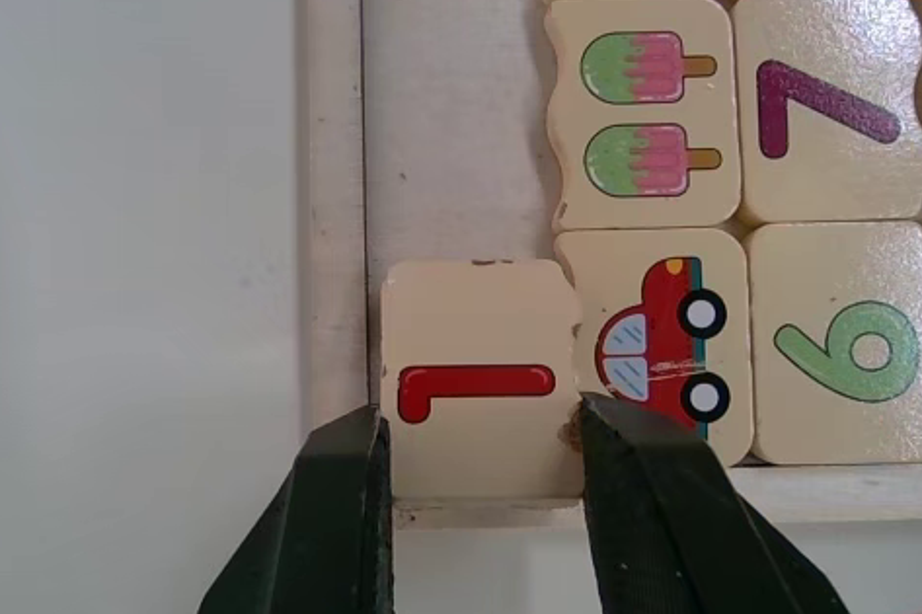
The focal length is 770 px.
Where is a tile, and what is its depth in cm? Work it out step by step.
Pixel: (843, 295)
Edge pixels: (840, 225), (851, 463)
Size in the image = √((851 − 840)² + (463 − 225)²) = 238 px
Physical size ≈ 3.5 cm
Distance from the camera = focal length × physical size / size in the image = 770 × 3.5 / 238 = 11.3 cm
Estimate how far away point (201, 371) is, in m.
0.12
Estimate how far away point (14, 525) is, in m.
0.12
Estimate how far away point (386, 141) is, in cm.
11.7
